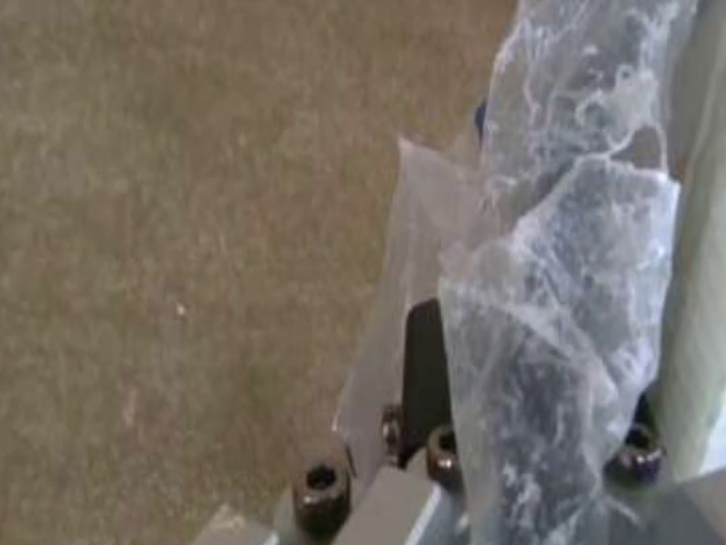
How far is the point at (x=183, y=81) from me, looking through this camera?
504 millimetres
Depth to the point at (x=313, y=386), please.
423 millimetres
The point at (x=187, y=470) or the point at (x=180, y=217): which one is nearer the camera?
the point at (x=187, y=470)
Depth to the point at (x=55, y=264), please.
417 millimetres
